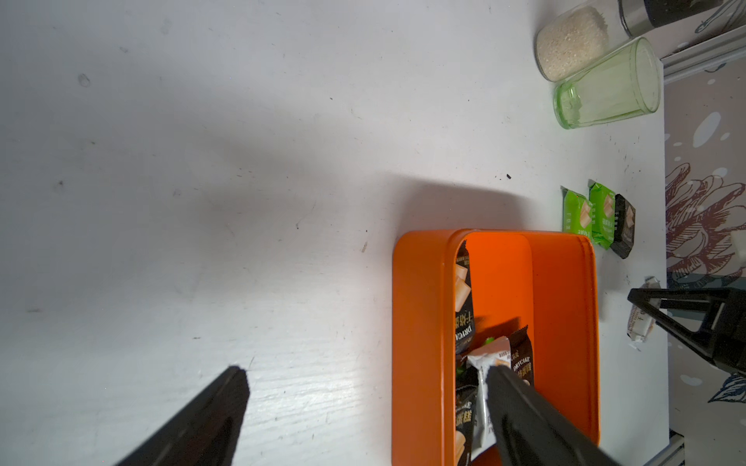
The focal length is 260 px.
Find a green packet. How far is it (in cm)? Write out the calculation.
Position in the image: (602, 195)
Edges: (602, 185), (602, 246)
Span in the image = 246 - 185 = 61 px
Real span ≈ 7.9 cm
Distance from the camera = focal length × real span / span in the image = 260 × 7.9 / 61 = 33.7 cm
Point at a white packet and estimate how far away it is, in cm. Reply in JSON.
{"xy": [488, 356], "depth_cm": 20.2}
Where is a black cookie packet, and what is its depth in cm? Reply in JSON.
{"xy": [462, 279], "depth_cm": 19.5}
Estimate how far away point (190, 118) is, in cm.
14.3
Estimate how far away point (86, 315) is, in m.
0.121
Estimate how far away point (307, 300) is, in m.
0.170
